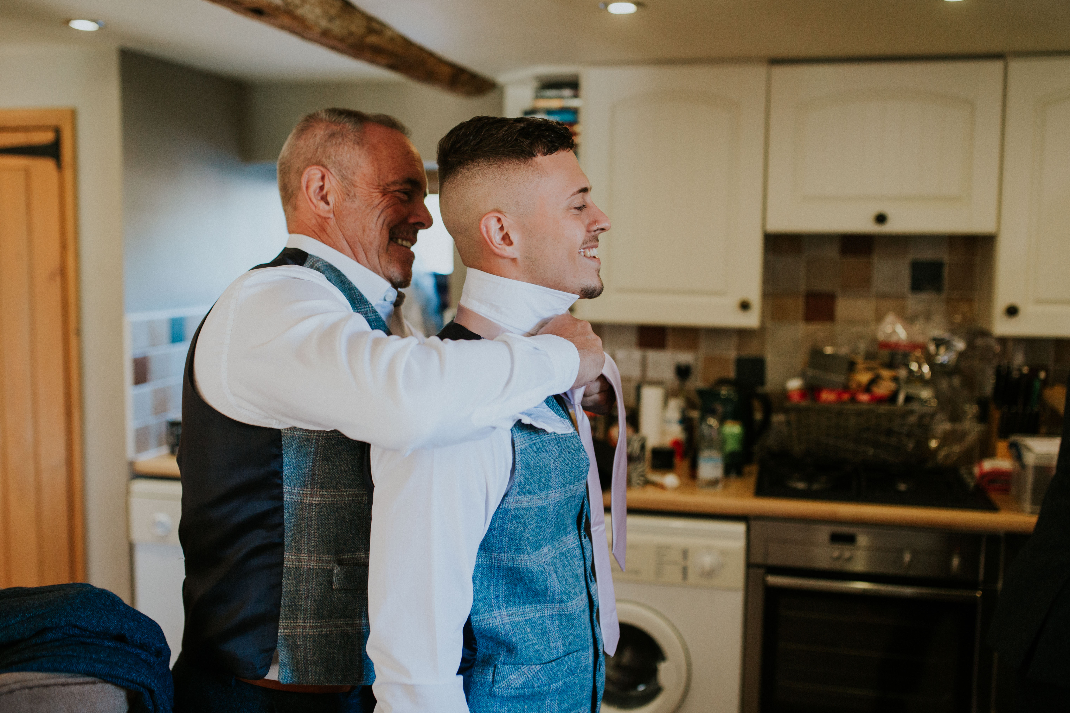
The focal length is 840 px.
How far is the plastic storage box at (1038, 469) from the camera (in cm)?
227.0
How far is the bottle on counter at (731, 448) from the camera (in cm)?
261.7
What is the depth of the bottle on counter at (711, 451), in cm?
250.8
